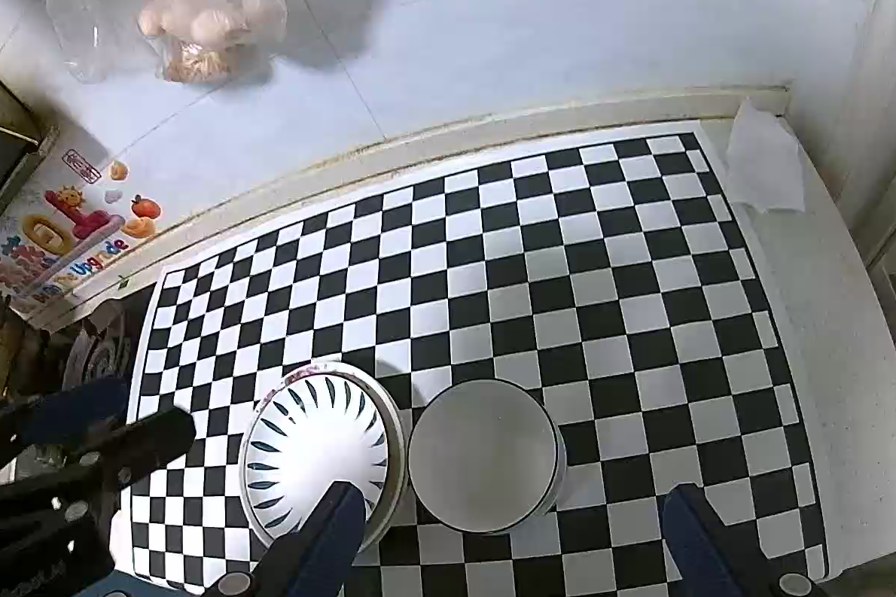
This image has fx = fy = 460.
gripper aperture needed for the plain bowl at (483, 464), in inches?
4.2
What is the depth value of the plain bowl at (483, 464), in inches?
11.9
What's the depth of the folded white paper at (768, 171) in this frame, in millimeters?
406
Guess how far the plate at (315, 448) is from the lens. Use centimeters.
41.3
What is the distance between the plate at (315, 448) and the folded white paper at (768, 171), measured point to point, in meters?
0.543
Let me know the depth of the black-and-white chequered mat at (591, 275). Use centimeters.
43.2
